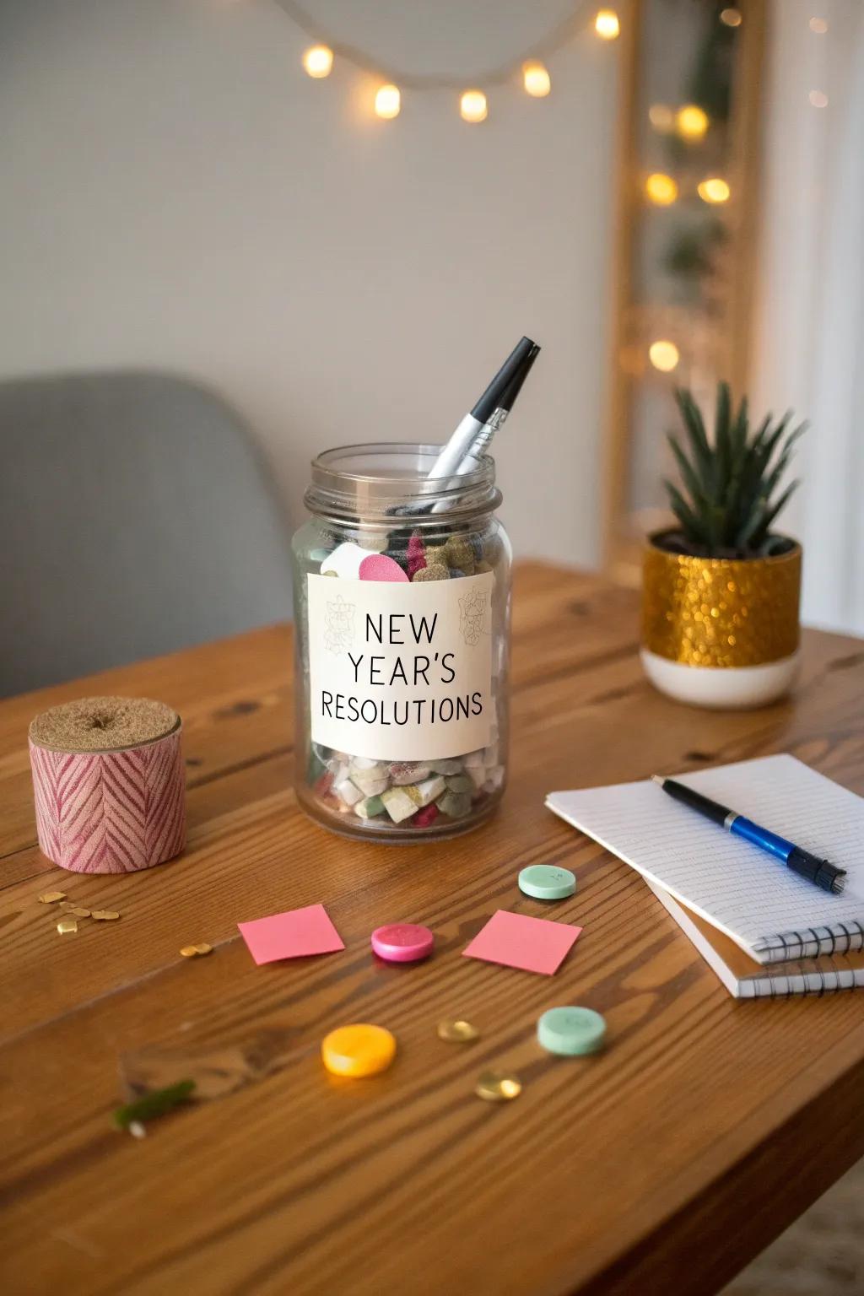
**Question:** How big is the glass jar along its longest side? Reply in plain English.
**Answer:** That's around 170mm.

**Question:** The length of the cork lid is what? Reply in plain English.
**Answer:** 65mm, roughly.

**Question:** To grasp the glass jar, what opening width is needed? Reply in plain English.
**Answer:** Best guess: 91mm.

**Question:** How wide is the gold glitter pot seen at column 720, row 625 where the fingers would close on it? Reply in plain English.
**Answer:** 79mm

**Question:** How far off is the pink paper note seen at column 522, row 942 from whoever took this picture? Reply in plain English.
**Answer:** Approximately 786mm.

